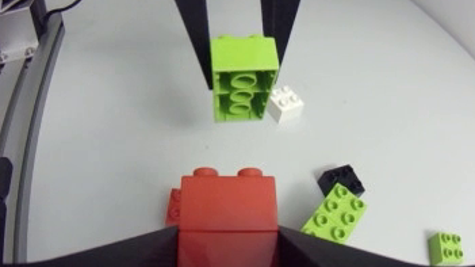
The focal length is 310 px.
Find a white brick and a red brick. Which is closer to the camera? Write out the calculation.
White brick: pixel (284, 105), depth ≈ 31.5 cm
Red brick: pixel (226, 216), depth ≈ 10.0 cm
Depths: 10.0 < 31.5
Closer to the camera: red brick
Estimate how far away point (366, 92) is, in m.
0.386
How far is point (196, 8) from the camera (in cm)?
13.9
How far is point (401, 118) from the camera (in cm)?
36.6
